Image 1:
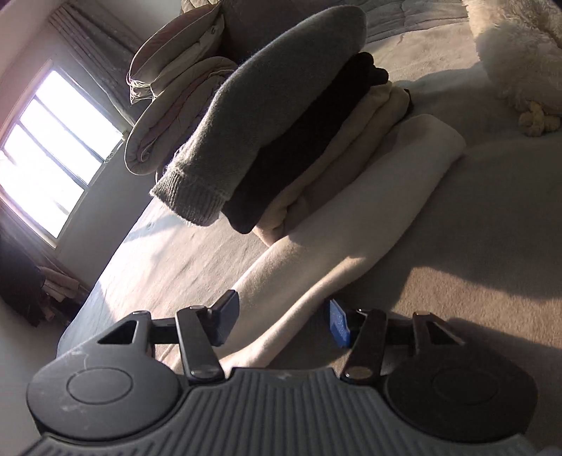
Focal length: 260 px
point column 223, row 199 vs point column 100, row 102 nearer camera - point column 223, row 199
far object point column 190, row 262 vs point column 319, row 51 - point column 190, row 262
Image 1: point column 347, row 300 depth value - 146 millimetres
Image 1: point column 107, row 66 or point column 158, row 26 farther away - point column 107, row 66
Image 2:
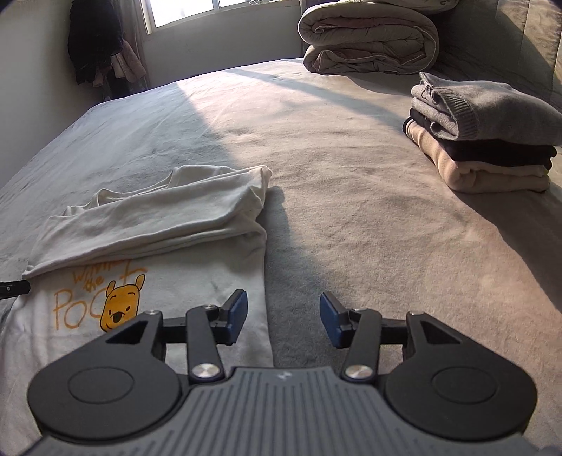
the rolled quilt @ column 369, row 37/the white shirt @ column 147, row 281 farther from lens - the rolled quilt
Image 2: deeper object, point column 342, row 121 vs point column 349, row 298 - point column 342, row 121
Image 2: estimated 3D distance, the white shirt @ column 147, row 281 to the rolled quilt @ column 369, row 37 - 923 millimetres
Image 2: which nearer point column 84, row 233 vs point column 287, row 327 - point column 287, row 327
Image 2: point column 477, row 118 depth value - 171 millimetres
